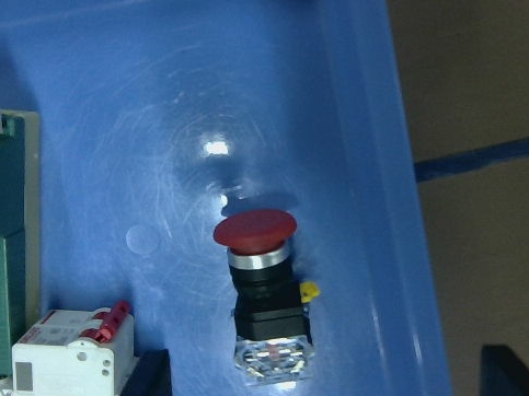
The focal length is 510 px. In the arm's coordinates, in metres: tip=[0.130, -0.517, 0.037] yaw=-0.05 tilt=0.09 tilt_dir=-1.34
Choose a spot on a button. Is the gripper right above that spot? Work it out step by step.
Button: at (263, 290)
Going straight down, the gripper lands at: (309, 291)
Offset right in the picture ≈ -0.018 m
Offset up in the picture ≈ 0.007 m
Picture right, in the arm's axes = (cos(yaw), sin(yaw)) = (cos(-0.05), sin(-0.05)) = (0.999, -0.050)
Picture up, in the arm's axes = (-sin(yaw), cos(yaw)) = (0.050, 0.999)
Move = offset right × picture right + offset up × picture up = -0.018 × (0.999, -0.050) + 0.007 × (0.050, 0.999) = (-0.018, 0.008) m
New position = tip + move = (0.130, -0.517) + (-0.018, 0.008) = (0.112, -0.509) m
Distance to move = √((-0.018)² + 0.008²) = 0.01970 m
Lined up (within 0.02 m)? 0.01970 < 0.02, so yes
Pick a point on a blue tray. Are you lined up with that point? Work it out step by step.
Blue tray: at (202, 76)
Going straight down, the gripper lands at: (309, 291)
Offset right in the picture ≈ -0.042 m
Offset up in the picture ≈ 0.089 m
Picture right, in the arm's axes = (cos(yaw), sin(yaw)) = (cos(-0.05), sin(-0.05)) = (0.999, -0.050)
Picture up, in the arm's axes = (-sin(yaw), cos(yaw)) = (0.050, 0.999)
Move = offset right × picture right + offset up × picture up = -0.042 × (0.999, -0.050) + 0.089 × (0.050, 0.999) = (-0.038, 0.091) m
New position = tip + move = (0.130, -0.517) + (-0.038, 0.091) = (0.092, -0.426) m
Distance to move = √((-0.038)² + 0.091²) = 0.099 m
Lined up (within 0.02 m)? 0.099 ≥ 0.02, so no
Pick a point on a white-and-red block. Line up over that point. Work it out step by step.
White-and-red block: at (60, 364)
Going straight down, the gripper lands at: (309, 291)
Offset right in the picture ≈ -0.097 m
Offset up in the picture ≈ -0.019 m
Picture right, in the arm's axes = (cos(yaw), sin(yaw)) = (cos(-0.05), sin(-0.05)) = (0.999, -0.050)
Picture up, in the arm's axes = (-sin(yaw), cos(yaw)) = (0.050, 0.999)
Move = offset right × picture right + offset up × picture up = -0.097 × (0.999, -0.050) + (-0.019) × (0.050, 0.999) = (-0.098, -0.014) m
New position = tip + move = (0.130, -0.517) + (-0.098, -0.014) = (0.032, -0.531) m
Distance to move = √((-0.098)² + (-0.014)²) = 0.099 m
Lined up before moving (within 0.02 m)? 0.099 ≥ 0.02, so no
